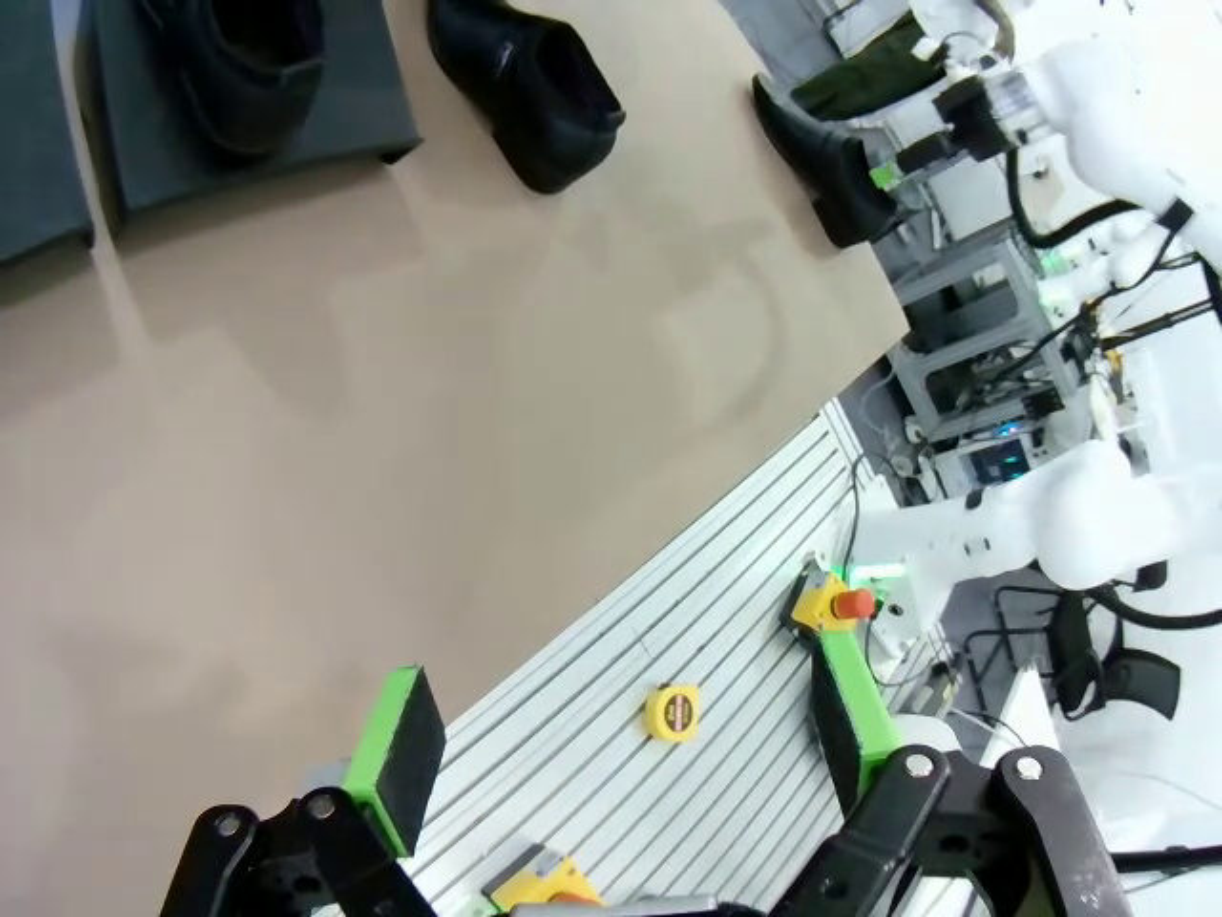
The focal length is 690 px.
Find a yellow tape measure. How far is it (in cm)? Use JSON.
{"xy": [669, 713], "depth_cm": 68.4}
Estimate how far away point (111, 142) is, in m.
0.294
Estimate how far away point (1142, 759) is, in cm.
235.7
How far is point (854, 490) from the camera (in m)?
0.989
